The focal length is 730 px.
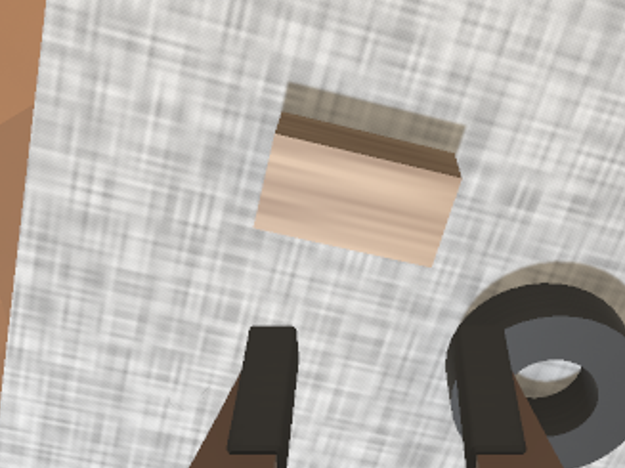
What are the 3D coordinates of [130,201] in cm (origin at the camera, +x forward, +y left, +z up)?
(24.0, 5.7, 1.1)

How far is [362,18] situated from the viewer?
0.676 feet

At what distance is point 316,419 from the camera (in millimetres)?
279

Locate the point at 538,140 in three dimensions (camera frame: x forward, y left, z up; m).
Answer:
(0.221, -0.070, 0.029)

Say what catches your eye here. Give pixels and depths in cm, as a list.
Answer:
- block (358, 190): 21.2 cm

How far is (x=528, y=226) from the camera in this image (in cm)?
23.5

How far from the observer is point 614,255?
238 millimetres

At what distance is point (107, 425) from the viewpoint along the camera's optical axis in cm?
28.5

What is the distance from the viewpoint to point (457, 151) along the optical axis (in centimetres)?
22.4

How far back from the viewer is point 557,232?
0.773ft

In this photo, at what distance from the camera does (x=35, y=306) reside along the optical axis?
26.1cm
